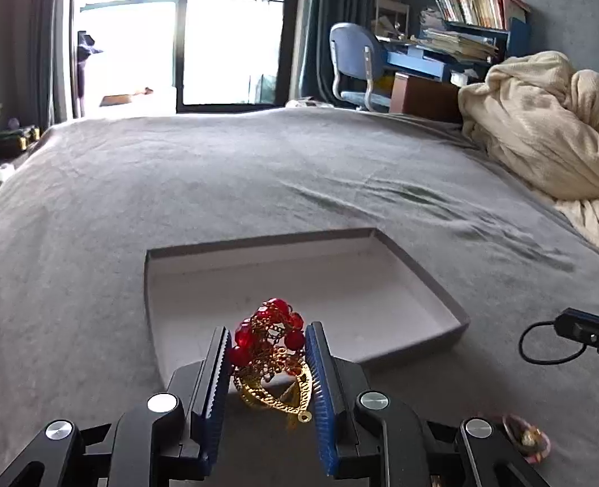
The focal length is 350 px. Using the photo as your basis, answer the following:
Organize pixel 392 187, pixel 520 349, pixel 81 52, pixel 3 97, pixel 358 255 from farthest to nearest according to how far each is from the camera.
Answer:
pixel 81 52 → pixel 3 97 → pixel 392 187 → pixel 358 255 → pixel 520 349

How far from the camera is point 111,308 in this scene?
30.6cm

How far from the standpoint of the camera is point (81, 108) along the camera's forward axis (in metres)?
2.234

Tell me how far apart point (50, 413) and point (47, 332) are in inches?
3.69

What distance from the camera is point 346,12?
2076 mm

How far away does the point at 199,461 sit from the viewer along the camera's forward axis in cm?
6.1

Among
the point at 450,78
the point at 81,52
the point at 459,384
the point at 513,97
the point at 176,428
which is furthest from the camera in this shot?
the point at 81,52

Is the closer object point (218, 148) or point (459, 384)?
point (459, 384)

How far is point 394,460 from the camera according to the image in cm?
5.6

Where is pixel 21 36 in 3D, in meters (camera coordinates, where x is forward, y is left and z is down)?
(1.437, 1.795, -1.404)

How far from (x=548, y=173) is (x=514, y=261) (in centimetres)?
60.5

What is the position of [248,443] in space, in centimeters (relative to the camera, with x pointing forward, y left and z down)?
(21.9, 3.4, 14.2)

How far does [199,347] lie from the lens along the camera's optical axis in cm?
28.8

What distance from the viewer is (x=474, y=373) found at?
30.3 cm

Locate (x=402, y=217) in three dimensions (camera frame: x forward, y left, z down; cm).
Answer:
(57.3, -17.4, -4.4)

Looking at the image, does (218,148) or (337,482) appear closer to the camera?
(337,482)

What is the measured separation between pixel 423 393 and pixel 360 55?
1.461 meters

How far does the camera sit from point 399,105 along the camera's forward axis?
1.256m

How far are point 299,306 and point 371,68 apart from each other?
1329mm

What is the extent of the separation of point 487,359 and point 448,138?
107.0cm

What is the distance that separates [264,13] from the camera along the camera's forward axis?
2240 millimetres

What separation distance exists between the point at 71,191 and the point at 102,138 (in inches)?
12.43

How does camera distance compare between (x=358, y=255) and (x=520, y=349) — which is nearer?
(x=520, y=349)
